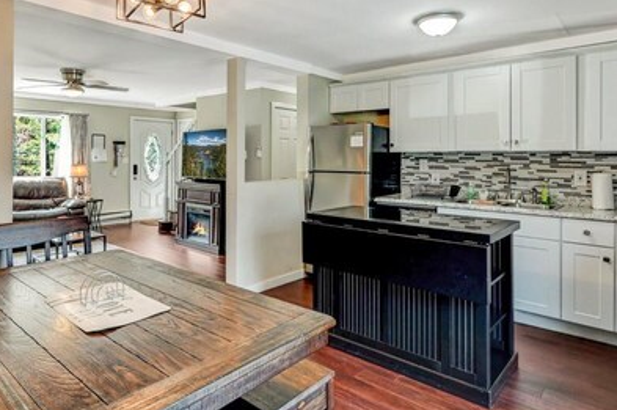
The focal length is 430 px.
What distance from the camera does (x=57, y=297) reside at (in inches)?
66.0

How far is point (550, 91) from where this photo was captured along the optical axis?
379 cm

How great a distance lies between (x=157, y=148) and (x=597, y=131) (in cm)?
747

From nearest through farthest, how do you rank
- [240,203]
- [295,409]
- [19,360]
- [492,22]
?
1. [19,360]
2. [295,409]
3. [492,22]
4. [240,203]

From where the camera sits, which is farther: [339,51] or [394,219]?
[339,51]

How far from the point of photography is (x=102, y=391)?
106 centimetres

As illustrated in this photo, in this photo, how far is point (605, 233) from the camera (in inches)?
131

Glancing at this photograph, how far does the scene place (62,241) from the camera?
11.1 ft

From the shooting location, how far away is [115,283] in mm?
1869

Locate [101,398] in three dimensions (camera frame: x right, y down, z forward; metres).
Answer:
(-0.49, 0.45, 1.03)

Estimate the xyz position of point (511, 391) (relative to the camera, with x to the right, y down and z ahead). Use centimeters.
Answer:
(114, 105, 276)

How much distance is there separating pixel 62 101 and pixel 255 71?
431 centimetres

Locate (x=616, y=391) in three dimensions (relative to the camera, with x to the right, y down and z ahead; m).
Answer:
(1.74, 1.05, 2.82)

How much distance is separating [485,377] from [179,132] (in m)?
7.82

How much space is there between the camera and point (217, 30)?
11.0 feet

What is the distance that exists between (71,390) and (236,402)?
2.39 feet

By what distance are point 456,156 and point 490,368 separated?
2.49 meters

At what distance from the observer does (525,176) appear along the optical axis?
4.24 metres

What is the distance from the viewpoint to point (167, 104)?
8.01 metres

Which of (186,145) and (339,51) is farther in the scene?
(186,145)

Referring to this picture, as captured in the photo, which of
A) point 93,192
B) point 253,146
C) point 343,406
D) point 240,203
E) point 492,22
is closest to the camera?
point 343,406

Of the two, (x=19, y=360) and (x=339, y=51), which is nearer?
(x=19, y=360)

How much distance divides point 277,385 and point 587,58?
3.52 meters
